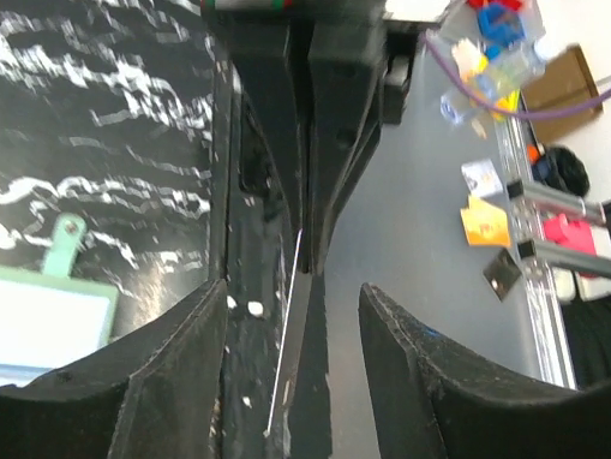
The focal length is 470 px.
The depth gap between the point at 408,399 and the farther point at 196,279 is 376mm.
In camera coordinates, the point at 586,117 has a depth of 2268mm.
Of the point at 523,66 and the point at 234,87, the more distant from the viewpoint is the point at 523,66.
